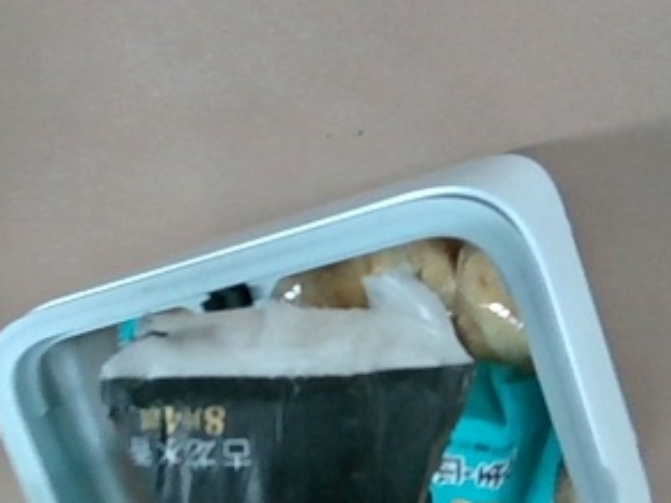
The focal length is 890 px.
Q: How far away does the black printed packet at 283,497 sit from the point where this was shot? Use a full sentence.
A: The camera sees the black printed packet at 283,497 at a depth of 11.7 cm.
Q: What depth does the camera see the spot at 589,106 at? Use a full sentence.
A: The spot at 589,106 lies at roughly 29.5 cm from the camera.
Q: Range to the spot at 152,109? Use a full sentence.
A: The spot at 152,109 sits 34.3 cm from the camera.
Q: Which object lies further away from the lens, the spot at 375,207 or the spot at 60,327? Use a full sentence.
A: In this photo, of the spot at 375,207 and the spot at 60,327, the more distant one is the spot at 60,327.
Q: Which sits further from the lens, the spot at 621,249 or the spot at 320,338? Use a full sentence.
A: Comparing the spot at 320,338 with the spot at 621,249, the object at greater depth is the spot at 621,249.
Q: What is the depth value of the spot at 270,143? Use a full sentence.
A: Looking through the camera, the spot at 270,143 is about 33.1 cm away.
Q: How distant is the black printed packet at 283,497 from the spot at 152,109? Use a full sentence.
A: Going straight from the spot at 152,109 to the black printed packet at 283,497 covers 25.0 cm.
